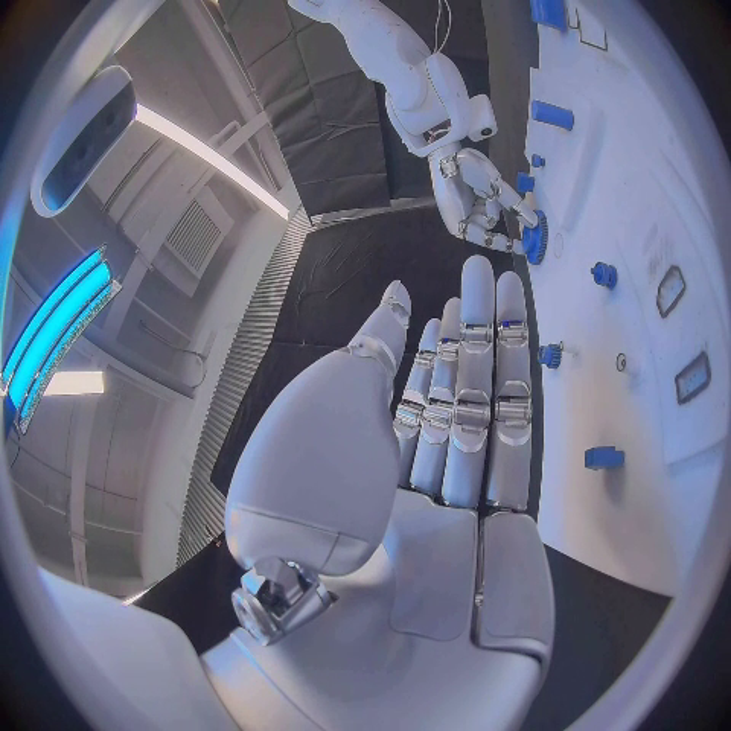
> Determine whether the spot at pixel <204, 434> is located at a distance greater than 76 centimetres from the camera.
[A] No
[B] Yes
[B] Yes
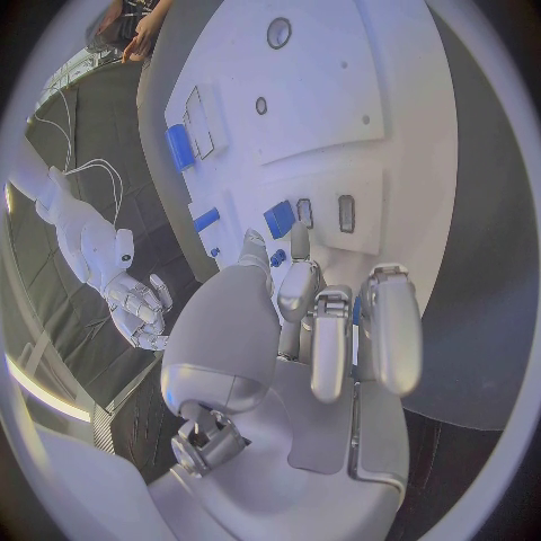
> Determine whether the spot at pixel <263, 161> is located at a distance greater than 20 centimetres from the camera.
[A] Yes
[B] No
[B] No
